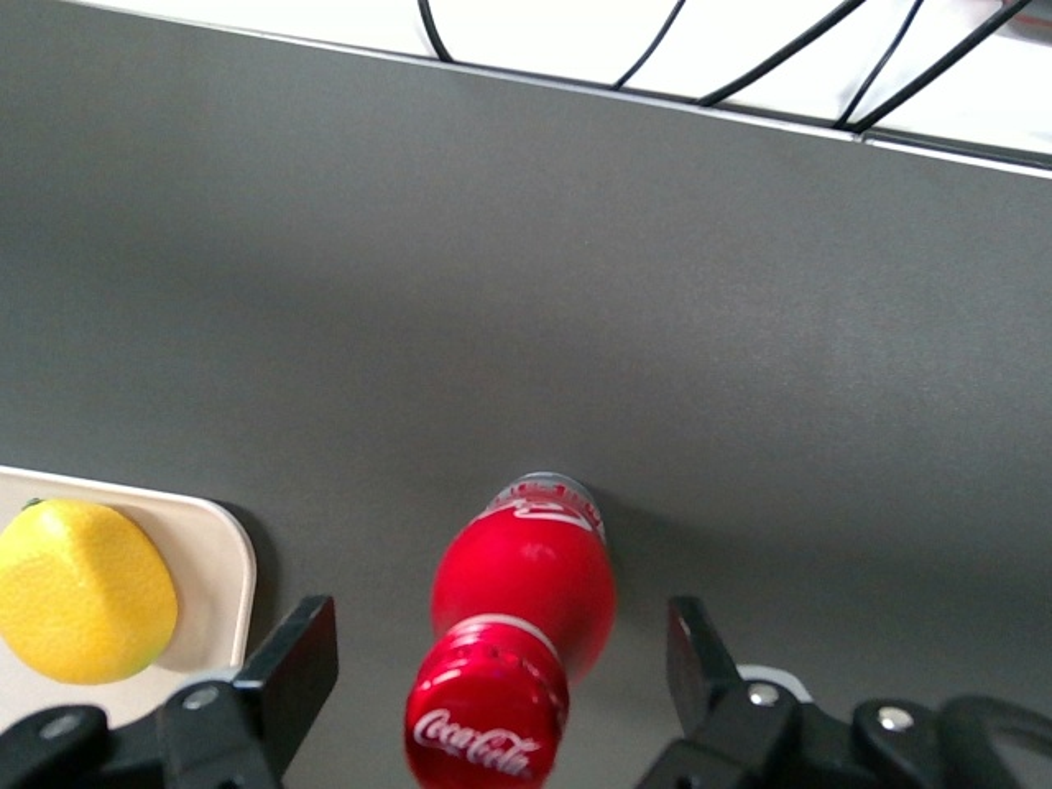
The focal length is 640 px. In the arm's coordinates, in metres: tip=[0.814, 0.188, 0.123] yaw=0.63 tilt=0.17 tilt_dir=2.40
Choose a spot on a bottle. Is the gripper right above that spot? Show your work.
Bottle: at (523, 595)
Going straight down, the gripper lands at: (493, 612)
Gap right in the picture ≈ 0.008 m
Gap up in the picture ≈ 0.006 m
Picture right, in the arm's axes = (cos(yaw), sin(yaw)) = (cos(0.63), sin(0.63)) = (0.808, 0.589)
Picture up, in the arm's axes = (-sin(yaw), cos(yaw)) = (-0.589, 0.808)
Move = gap right * picture right + gap up * picture up = 0.008 * (0.808, 0.589) + 0.006 * (-0.589, 0.808) = (0.003, 0.010) m
New position = tip + move = (0.814, 0.188) + (0.003, 0.010) = (0.817, 0.198) m
Length of the move = sqrt(0.003^2 + 0.010^2) = 0.010 m
Lined up (within 0.02 m)? 0.010 < 0.02, so yes
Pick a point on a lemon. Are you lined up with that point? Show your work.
Lemon: at (89, 609)
Going straight down, the gripper lands at: (493, 612)
Gap right in the picture ≈ -0.170 m
Gap up in the picture ≈ -0.024 m
Picture right, in the arm's axes = (cos(yaw), sin(yaw)) = (cos(0.63), sin(0.63)) = (0.808, 0.589)
Picture up, in the arm's axes = (-sin(yaw), cos(yaw)) = (-0.589, 0.808)
Move = gap right * picture right + gap up * picture up = -0.170 * (0.808, 0.589) + (-0.024) * (-0.589, 0.808) = (-0.123, -0.120) m
New position = tip + move = (0.814, 0.188) + (-0.123, -0.120) = (0.691, 0.068) m
Length of the move = sqrt((-0.123)^2 + (-0.120)^2) = 0.172 m
Lined up (within 0.02 m)? 0.172 >= 0.02, so no
